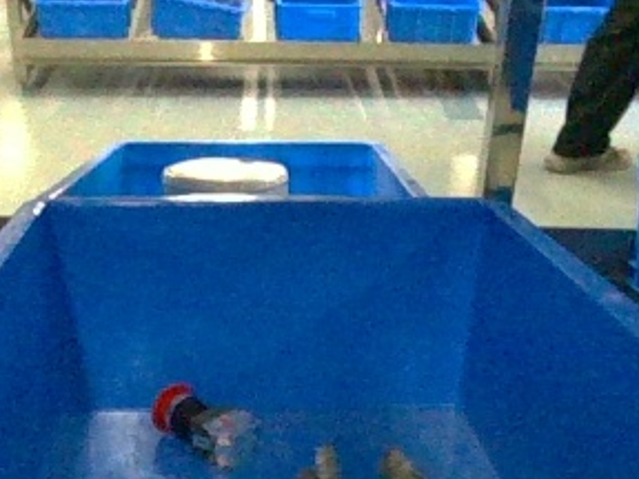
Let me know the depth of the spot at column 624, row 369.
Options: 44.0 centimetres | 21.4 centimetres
44.0 centimetres
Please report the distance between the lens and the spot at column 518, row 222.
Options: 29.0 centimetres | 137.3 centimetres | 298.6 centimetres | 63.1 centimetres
63.1 centimetres
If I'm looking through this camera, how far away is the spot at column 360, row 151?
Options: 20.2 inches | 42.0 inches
42.0 inches
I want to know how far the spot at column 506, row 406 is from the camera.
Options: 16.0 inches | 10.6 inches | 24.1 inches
24.1 inches
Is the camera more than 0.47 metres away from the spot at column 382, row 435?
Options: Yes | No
Yes
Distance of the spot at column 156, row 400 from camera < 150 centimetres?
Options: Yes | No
Yes
